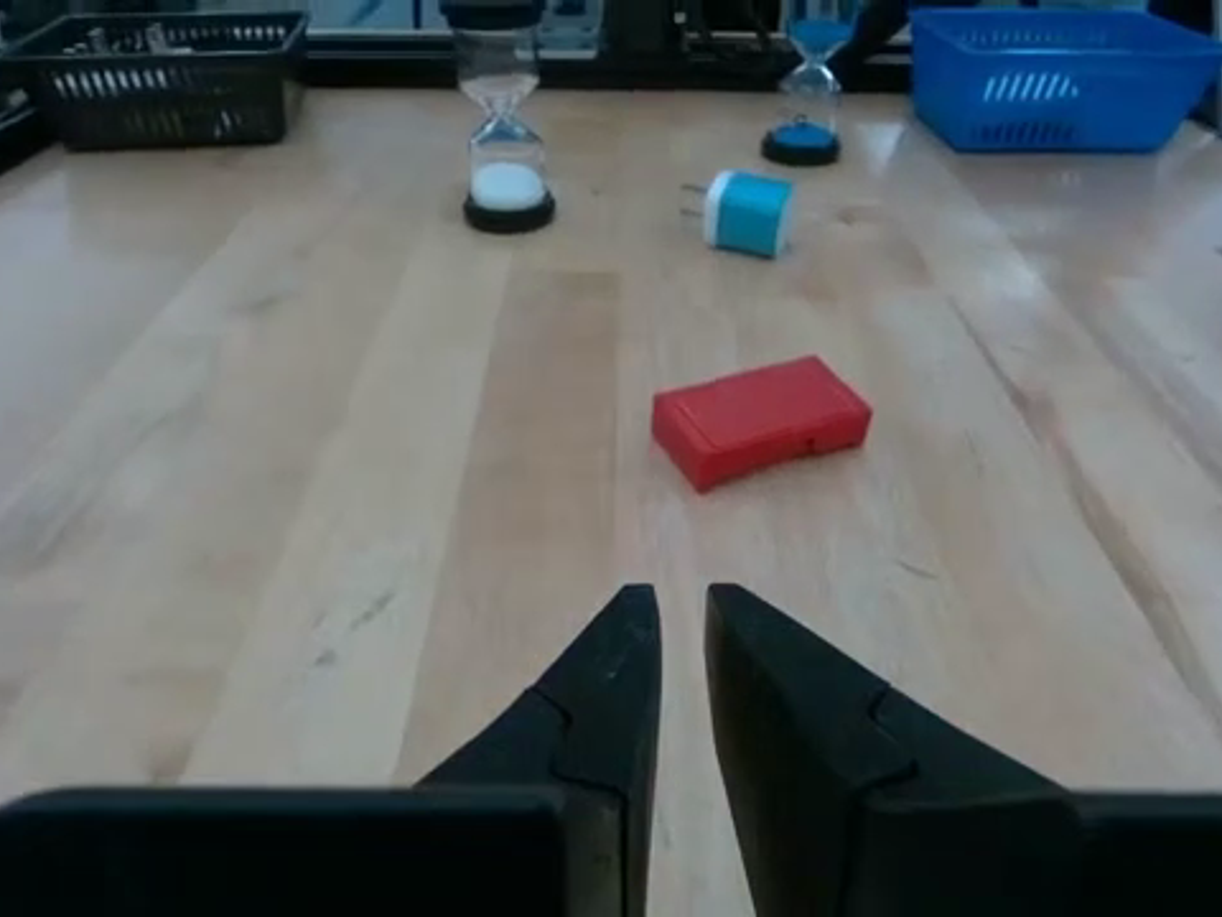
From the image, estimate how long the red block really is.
close to 6.3 cm
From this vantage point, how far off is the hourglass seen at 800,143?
Approximately 45.9 cm.
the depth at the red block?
I'd estimate 25.7 cm.
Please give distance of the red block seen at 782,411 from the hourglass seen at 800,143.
~26.6 cm
